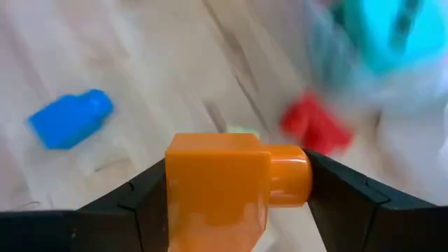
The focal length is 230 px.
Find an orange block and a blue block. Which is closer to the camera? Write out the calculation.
Orange block: pixel (234, 175), depth ~ 7.9 cm
Blue block: pixel (67, 121), depth ~ 18.8 cm
Comparison: 7.9 < 18.8
Closer to the camera: orange block
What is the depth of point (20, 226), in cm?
3.3
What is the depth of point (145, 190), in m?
0.068
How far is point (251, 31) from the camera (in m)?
0.252
